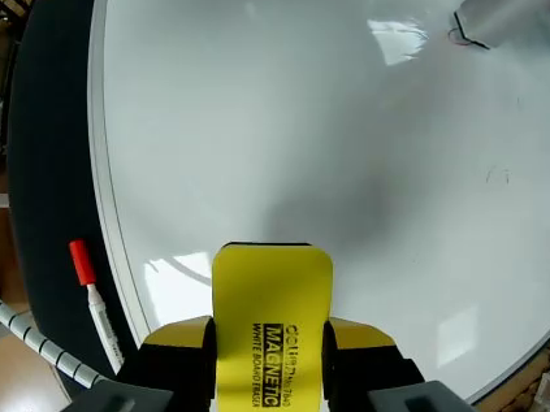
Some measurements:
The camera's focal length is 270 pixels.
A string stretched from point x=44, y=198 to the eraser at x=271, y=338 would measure 23.4 cm.
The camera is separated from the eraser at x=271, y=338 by 9.9 cm.
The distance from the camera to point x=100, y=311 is 18.2 cm.
